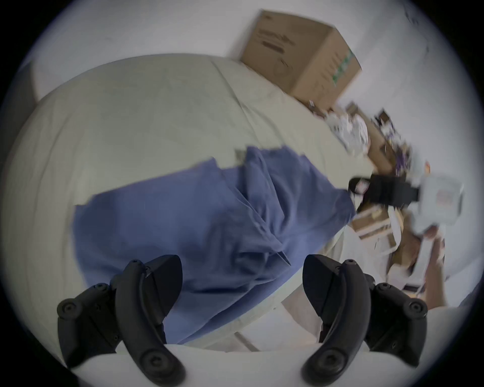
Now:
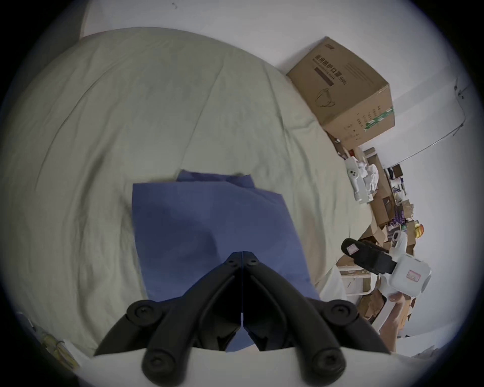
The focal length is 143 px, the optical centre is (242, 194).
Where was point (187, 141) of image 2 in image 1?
[141, 148]
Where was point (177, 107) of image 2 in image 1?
[128, 124]
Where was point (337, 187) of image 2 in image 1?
[321, 145]
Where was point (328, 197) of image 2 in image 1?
[313, 156]
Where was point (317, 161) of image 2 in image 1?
[289, 125]
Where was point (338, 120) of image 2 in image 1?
[301, 82]
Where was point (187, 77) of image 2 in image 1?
[134, 96]
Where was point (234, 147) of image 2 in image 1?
[187, 137]
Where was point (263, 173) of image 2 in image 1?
[225, 151]
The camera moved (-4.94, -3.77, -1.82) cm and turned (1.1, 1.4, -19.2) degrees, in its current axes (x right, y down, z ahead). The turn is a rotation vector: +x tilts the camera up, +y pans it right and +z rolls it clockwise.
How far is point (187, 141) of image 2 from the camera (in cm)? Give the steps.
Same point in image 1: (141, 148)
Lens distortion: too large to triangulate
Estimated depth ≈ 20.3 cm
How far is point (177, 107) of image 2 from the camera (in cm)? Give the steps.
Same point in image 1: (128, 124)
Lens distortion: too large to triangulate
Estimated depth ≈ 21.2 cm
